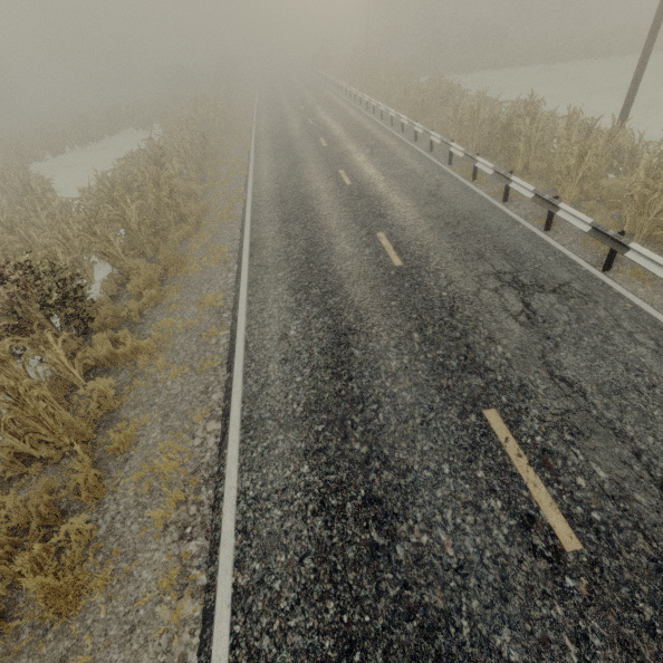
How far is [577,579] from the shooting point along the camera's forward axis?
11.3 ft

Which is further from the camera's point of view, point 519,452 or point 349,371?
point 349,371

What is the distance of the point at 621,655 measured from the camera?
3.03 metres

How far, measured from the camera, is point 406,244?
8.70m

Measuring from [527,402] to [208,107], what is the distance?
2604 centimetres

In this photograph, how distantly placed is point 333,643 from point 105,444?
176 inches

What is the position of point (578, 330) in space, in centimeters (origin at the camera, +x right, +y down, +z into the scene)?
(412, -2, 587)

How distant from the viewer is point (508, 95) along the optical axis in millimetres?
25251

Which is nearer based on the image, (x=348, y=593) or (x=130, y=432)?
(x=348, y=593)

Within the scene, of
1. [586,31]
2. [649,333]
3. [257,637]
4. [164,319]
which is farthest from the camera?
[586,31]

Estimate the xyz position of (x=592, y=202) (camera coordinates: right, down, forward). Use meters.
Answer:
(6.76, -3.36, 9.05)

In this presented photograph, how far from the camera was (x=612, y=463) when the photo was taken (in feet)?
13.8

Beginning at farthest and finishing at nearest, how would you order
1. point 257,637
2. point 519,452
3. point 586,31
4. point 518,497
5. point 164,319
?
1. point 586,31
2. point 164,319
3. point 519,452
4. point 518,497
5. point 257,637

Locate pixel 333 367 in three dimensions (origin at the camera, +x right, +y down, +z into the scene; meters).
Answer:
(0.04, 0.60, 6.01)

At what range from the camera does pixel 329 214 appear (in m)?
10.7

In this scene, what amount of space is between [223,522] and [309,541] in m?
1.13

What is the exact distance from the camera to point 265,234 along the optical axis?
34.3 feet

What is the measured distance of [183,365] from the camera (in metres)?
6.82

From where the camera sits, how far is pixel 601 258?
768cm

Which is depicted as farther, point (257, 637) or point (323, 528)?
point (323, 528)
